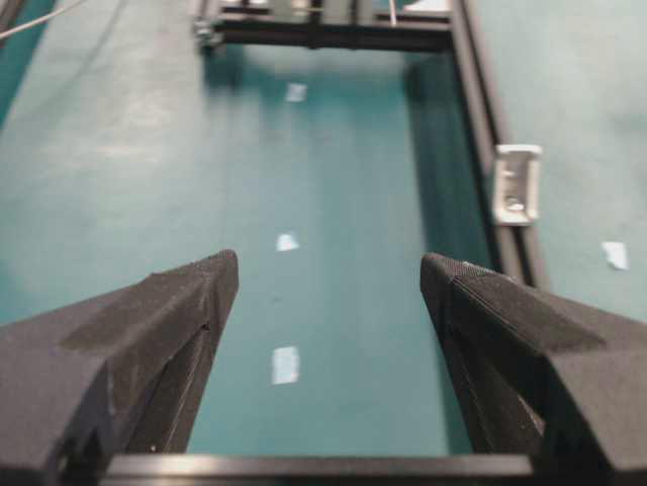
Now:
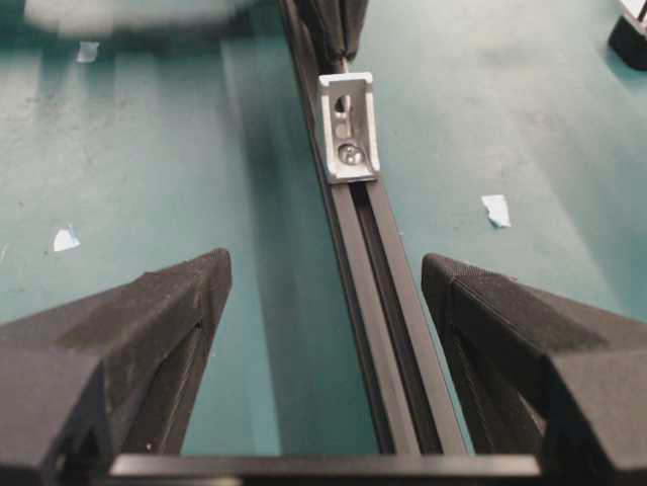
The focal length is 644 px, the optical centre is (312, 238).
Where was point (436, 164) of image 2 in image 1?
[568, 212]
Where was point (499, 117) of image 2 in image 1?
[623, 178]
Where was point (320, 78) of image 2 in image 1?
[499, 146]
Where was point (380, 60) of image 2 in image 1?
[527, 118]
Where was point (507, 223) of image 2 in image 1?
[624, 266]
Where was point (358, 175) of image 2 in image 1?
[517, 221]
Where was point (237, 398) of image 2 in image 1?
[413, 371]
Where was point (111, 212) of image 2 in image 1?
[320, 223]
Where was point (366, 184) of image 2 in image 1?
[522, 228]
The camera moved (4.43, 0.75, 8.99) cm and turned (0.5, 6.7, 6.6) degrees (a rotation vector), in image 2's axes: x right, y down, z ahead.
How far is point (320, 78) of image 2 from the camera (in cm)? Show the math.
Match in image 1: (499, 146)
Lens distortion: small
Without the rotation = (499, 146) rotated by (-0.5, -6.7, -6.6) degrees = (409, 138)
Parallax in x = 409 - 320 = 89 px
Pixels from centre = 409 - 312 = 97 px
Depth = (focal length · move right - pixels from centre · move ahead) / parallax = (644 · 4.43 - 97 · 8.99) / 89 = (2852.92 - 872.03) / 89 = 1980.89 / 89 = 22.3 cm
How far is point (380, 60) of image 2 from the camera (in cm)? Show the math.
Match in image 1: (527, 118)
Lens distortion: small
Without the rotation = (527, 118) rotated by (-0.5, -6.7, -6.6) degrees = (432, 108)
Parallax in x = 432 - 380 = 52 px
Pixels from centre = 432 - 312 = 120 px
Depth = (focal length · move right - pixels from centre · move ahead) / parallax = (644 · 4.43 - 120 · 8.99) / 52 = (2852.92 - 1078.8) / 52 = 1774.12 / 52 = 34.1 cm
